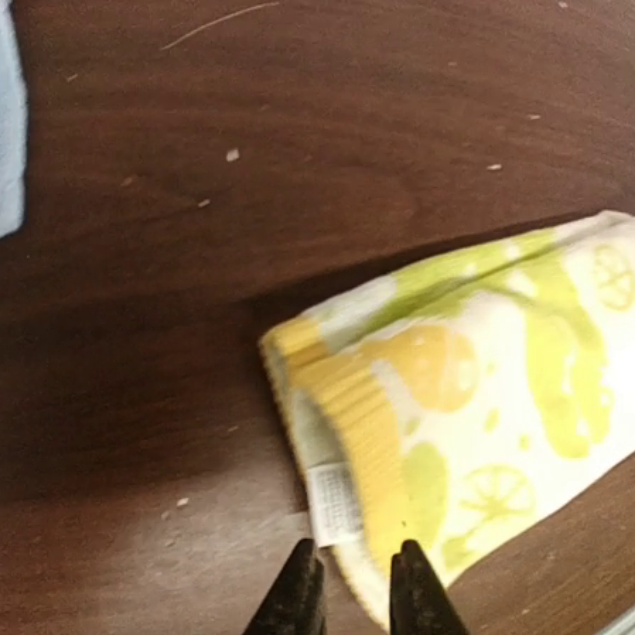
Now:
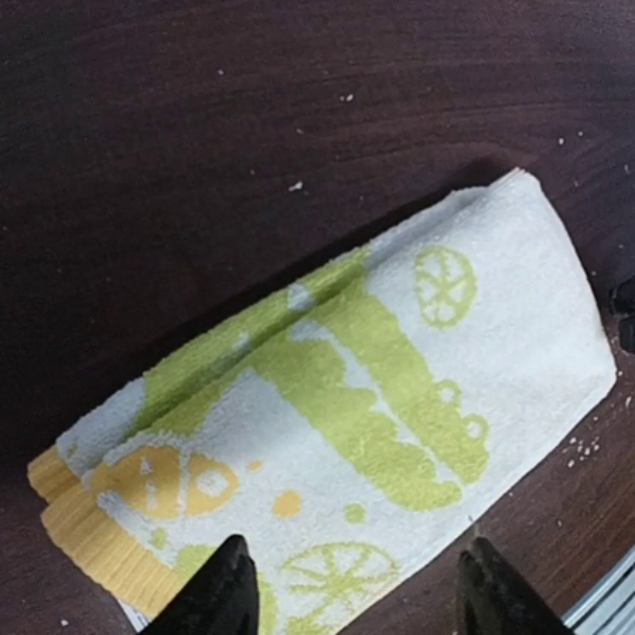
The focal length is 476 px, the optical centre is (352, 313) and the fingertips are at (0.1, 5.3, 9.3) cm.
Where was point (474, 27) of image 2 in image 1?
[618, 95]
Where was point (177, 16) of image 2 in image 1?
[422, 10]
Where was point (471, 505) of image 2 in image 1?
[591, 466]
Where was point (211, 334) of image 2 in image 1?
[448, 256]
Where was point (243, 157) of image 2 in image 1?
[461, 131]
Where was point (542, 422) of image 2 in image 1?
out of view
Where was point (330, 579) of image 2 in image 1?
[490, 500]
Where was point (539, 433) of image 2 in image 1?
out of view
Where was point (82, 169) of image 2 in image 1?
[340, 90]
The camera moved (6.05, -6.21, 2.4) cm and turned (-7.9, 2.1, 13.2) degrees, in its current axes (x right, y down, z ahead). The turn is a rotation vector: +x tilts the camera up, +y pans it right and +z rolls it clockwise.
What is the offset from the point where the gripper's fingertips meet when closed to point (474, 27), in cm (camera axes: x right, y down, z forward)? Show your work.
Same point in image 1: (618, 95)
Lens distortion: too large to triangulate
Depth by eye ≈ 21.7 cm
Right of the camera ≈ 6.5 cm
Down from the camera ≈ -15.3 cm
Offset = (right, down, depth) - fingertips = (6.5, -15.3, 21.7) - (0.1, 5.3, 9.3) = (6.4, -20.6, 12.4) cm
Between the fingers? no
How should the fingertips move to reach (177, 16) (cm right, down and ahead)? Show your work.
Same point in image 1: (422, 10)
Lens distortion: too large to triangulate
Depth by eye ≈ 15.7 cm
Right of the camera ≈ -7.1 cm
Down from the camera ≈ -12.0 cm
Offset = (right, down, depth) - fingertips = (-7.1, -12.0, 15.7) - (0.1, 5.3, 9.3) = (-7.2, -17.3, 6.4) cm
Between the fingers? no
